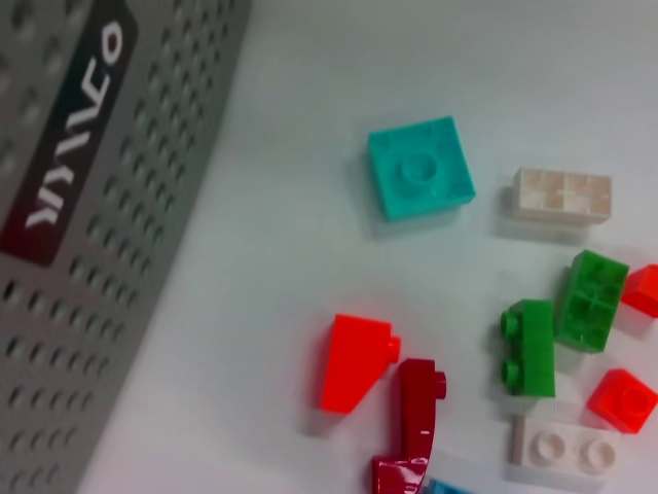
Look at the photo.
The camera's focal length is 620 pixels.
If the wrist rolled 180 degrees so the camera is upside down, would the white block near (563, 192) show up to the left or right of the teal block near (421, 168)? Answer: Left.
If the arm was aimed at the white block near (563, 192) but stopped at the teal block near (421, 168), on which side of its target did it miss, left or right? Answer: Left.
